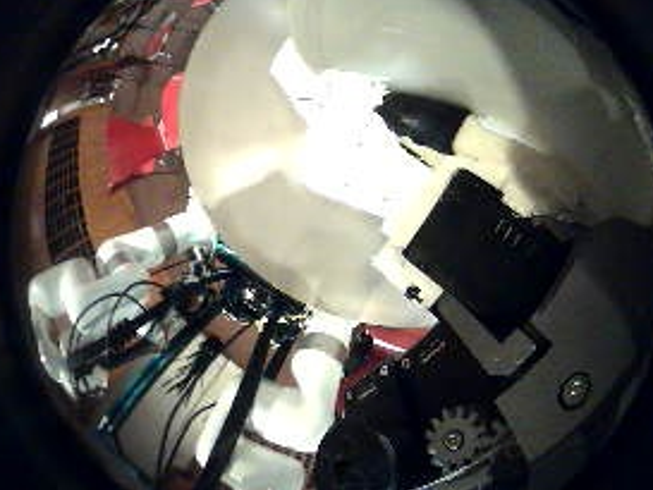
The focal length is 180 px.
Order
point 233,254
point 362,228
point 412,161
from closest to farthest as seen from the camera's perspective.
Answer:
1. point 412,161
2. point 362,228
3. point 233,254

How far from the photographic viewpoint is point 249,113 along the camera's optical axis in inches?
10.10

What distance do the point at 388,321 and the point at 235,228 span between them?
36.8cm

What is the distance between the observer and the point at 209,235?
0.482 m

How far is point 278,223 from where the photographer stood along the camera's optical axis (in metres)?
0.323

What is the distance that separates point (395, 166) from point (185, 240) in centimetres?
50.3

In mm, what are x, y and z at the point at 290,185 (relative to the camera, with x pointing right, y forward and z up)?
(-60, 288, 98)

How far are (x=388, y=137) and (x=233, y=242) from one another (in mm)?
361

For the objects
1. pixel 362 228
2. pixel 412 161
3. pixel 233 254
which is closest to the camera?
pixel 412 161

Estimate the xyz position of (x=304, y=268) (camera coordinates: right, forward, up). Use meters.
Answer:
(-0.041, 0.345, -0.046)

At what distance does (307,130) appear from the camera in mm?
243

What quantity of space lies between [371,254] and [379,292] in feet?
0.259

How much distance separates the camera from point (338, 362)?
295 millimetres

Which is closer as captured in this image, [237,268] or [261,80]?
[261,80]

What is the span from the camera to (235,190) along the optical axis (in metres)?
0.326

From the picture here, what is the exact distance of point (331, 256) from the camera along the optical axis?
0.317 m

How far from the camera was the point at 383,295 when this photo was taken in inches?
12.46

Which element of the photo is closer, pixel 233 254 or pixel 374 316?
pixel 374 316

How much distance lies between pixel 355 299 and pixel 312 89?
35.1 cm

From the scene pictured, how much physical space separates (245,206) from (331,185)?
0.187 metres

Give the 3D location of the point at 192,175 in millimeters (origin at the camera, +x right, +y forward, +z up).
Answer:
(-314, 351, 157)

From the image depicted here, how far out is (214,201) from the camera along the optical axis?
0.356m

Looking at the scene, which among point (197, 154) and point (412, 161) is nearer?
point (412, 161)
